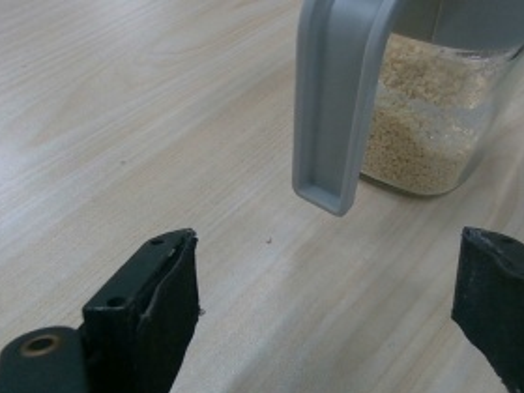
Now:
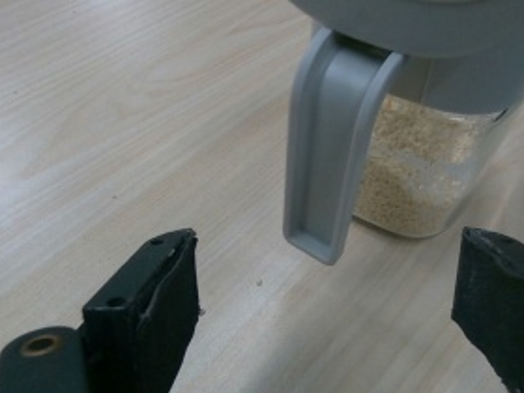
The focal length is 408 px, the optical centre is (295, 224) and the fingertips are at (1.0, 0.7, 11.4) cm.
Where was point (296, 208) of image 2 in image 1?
[305, 159]
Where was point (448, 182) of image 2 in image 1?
[460, 131]
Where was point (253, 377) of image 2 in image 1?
[264, 330]
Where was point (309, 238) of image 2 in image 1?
[319, 190]
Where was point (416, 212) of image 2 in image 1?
[427, 166]
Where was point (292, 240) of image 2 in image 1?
[302, 193]
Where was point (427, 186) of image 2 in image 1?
[439, 136]
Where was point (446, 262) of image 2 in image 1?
[458, 220]
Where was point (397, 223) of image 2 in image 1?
[408, 179]
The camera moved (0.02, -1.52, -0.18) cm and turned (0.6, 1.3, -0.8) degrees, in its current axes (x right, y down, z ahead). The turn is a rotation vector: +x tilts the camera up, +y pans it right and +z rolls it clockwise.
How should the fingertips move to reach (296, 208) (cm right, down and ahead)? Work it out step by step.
Match in image 1: (305, 159)
Lens distortion: small
Without the rotation = (305, 159) rotated by (-0.6, -1.3, 0.8) degrees = (297, 163)
Shift in y = 163 − 208 = -45 px
Pixels from centre = 163 − 224 = -61 px
Depth = (focal length × move down − pixels from centre × move ahead) ÷ shift = (408 × (-1.52) − (-61) × (-0.18)) ÷ (-45) = (-620.16 − 10.98) ÷ (-45) = -631.14 ÷ (-45) = 14.0 cm
Right of the camera = (x − centre x) × depth ÷ focal length = (296 − 295) × 14.0 ÷ 408 = 0.0 cm
Down from the camera = (y − centre y) × depth ÷ focal length = (208 − 224) × 14.0 ÷ 408 = -0.5 cm
From the fingertips = (right, down, depth) − fingertips = (0.0, -0.5, 14.0) − (1.0, 0.7, 11.4) = (-1.0, -1.2, 2.6) cm
Between the fingers? no
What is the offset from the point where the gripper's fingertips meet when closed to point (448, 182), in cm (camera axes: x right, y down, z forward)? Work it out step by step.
Match in image 1: (460, 131)
Lens distortion: small
Without the rotation = (460, 131) rotated by (-0.6, -1.3, 0.8) degrees = (450, 139)
Shift in y = 139 − 182 = -43 px
Pixels from centre = 139 − 224 = -85 px
Depth = (focal length × move down − pixels from centre × move ahead) ÷ shift = (408 × (-1.52) − (-85) × (-0.18)) ÷ (-43) = (-620.16 − 15.3) ÷ (-43) = -635.46 ÷ (-43) = 14.8 cm
Right of the camera = (x − centre x) × depth ÷ focal length = (448 − 295) × 14.8 ÷ 408 = 5.5 cm
Down from the camera = (y − centre y) × depth ÷ focal length = (182 − 224) × 14.8 ÷ 408 = -1.5 cm
From the fingertips = (right, down, depth) − fingertips = (5.5, -1.5, 14.8) − (1.0, 0.7, 11.4) = (4.5, -2.2, 3.4) cm
Between the fingers? no
